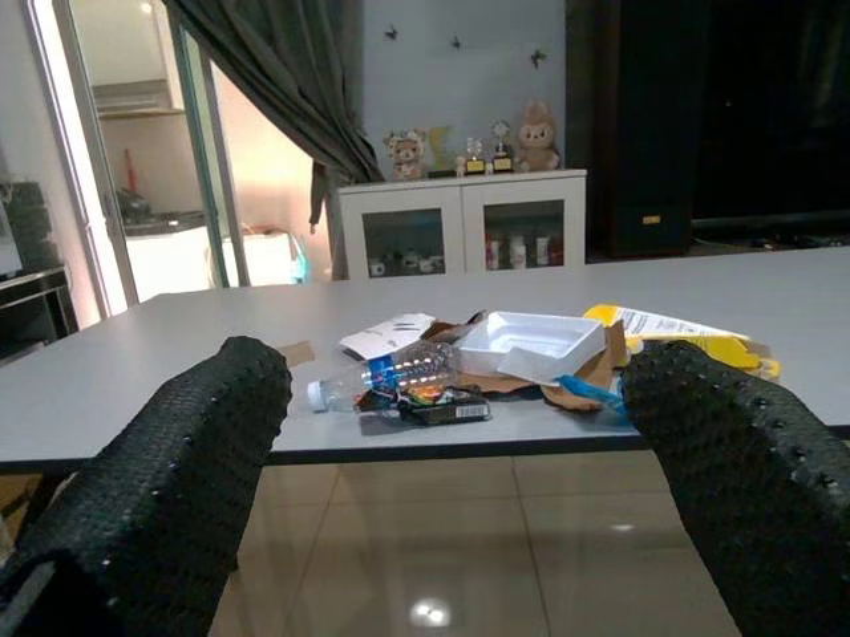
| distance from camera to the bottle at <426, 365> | 517 mm. |
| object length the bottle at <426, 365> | 147 mm. |
